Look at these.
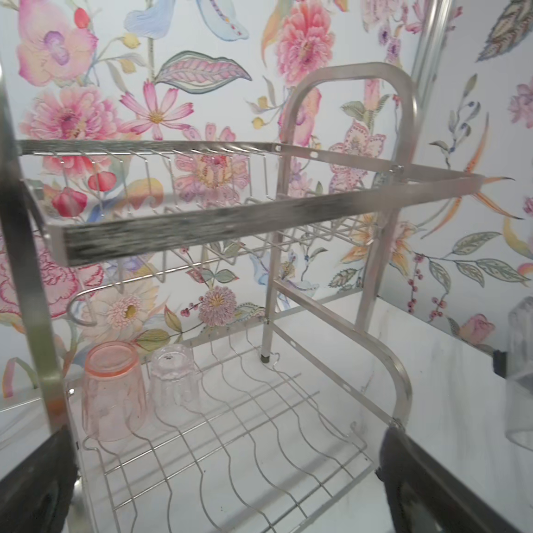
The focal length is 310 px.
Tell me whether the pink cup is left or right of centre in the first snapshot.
left
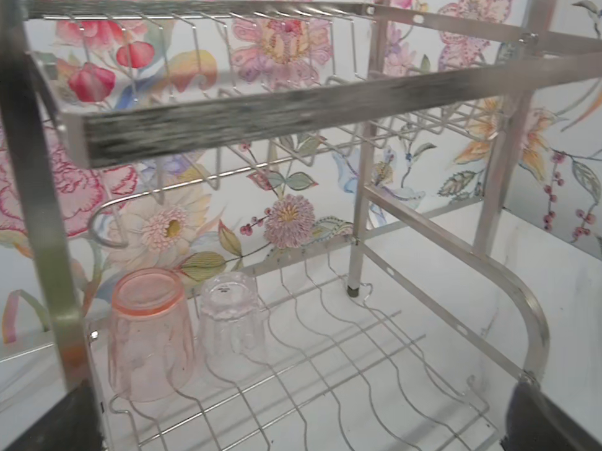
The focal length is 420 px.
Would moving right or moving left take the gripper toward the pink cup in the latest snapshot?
left
